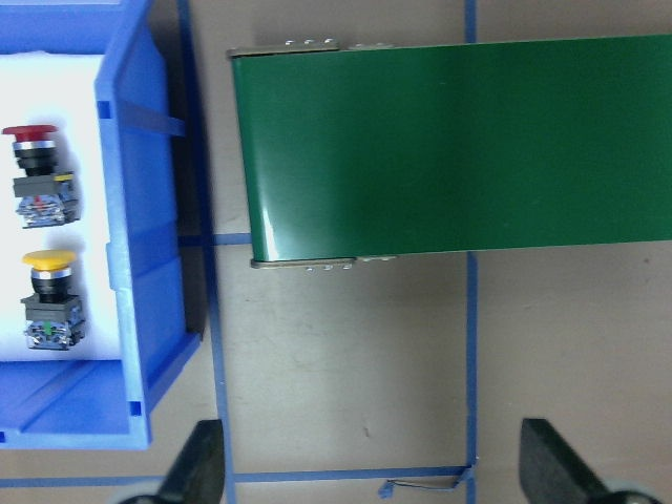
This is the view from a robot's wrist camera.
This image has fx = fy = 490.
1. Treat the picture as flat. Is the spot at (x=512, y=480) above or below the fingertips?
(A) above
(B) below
B
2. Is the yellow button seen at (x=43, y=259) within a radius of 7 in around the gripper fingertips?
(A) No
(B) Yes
A
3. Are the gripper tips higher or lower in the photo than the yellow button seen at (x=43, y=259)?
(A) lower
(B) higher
A
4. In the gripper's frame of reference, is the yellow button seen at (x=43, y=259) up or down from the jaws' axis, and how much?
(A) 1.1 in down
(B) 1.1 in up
B
